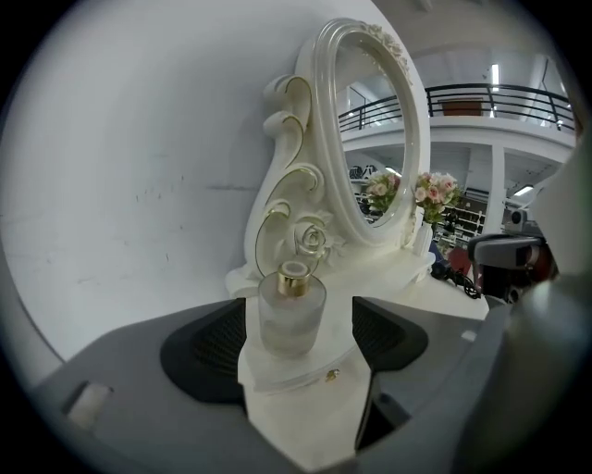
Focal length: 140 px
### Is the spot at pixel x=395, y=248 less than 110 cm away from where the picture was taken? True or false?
True

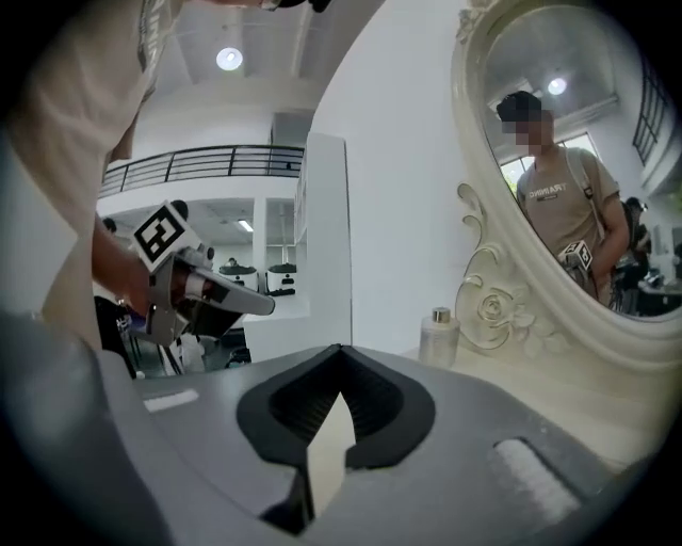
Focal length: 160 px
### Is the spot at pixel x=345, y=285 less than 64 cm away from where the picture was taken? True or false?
False

